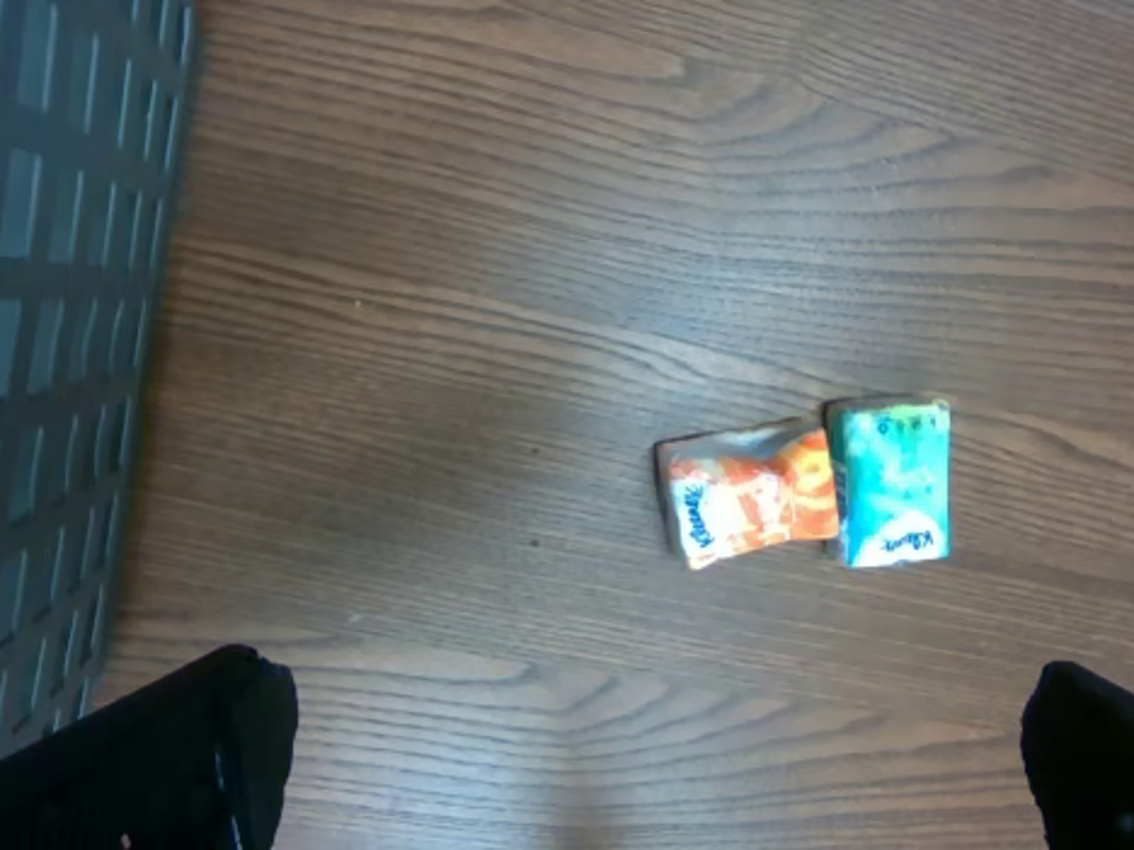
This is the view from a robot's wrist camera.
[request] After spinning the image a half circle, would the green packet seen at (885, 427) lie right or left of centre?
[reply] Left.
[request] Is the small orange packet seen at (747, 478)'s pixel x-coordinate greater than half the image width?
[reply] Yes.
[request] Could the gripper sweep through the whole left half of the photo and hit the small orange packet seen at (747, 478)?
[reply] No.
